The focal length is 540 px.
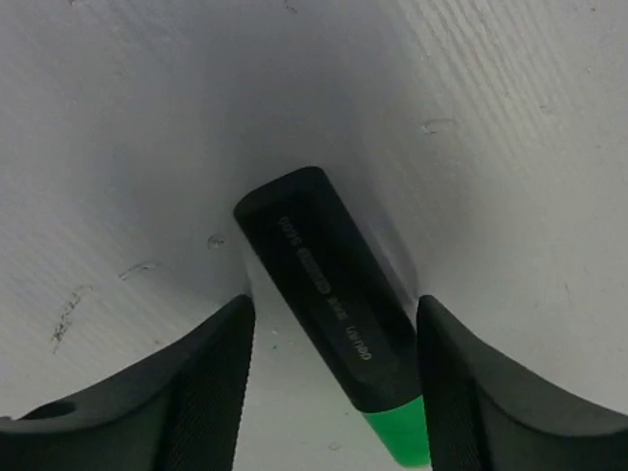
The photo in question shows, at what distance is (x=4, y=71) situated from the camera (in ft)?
0.388

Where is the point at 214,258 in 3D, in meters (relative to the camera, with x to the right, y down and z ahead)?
(-0.026, 0.006, 0.144)

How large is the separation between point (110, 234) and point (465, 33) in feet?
0.319

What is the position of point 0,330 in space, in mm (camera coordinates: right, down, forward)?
(-87, 26, 156)

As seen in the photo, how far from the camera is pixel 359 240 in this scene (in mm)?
132

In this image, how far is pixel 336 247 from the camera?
129mm

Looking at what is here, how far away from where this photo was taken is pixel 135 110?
123 mm

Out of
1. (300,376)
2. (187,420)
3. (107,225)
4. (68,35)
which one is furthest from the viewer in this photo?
(300,376)

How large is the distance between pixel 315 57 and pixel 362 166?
2.8 centimetres

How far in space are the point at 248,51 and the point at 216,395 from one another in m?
0.072

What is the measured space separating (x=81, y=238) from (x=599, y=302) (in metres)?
0.146

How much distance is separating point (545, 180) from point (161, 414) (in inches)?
4.12

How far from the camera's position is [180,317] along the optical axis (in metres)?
0.154

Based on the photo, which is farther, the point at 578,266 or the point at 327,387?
the point at 327,387

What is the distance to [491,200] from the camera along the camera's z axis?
13.6 cm

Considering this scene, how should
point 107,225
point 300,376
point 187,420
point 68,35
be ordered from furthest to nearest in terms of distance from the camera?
1. point 300,376
2. point 107,225
3. point 68,35
4. point 187,420

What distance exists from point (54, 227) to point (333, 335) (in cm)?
7.4

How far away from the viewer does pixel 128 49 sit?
116 millimetres

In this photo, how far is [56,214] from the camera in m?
0.136

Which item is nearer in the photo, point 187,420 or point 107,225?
point 187,420

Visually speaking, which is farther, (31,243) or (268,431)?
(268,431)

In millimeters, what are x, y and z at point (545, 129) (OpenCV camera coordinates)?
(56, -25, 126)

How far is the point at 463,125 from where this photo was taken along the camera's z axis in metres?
0.125
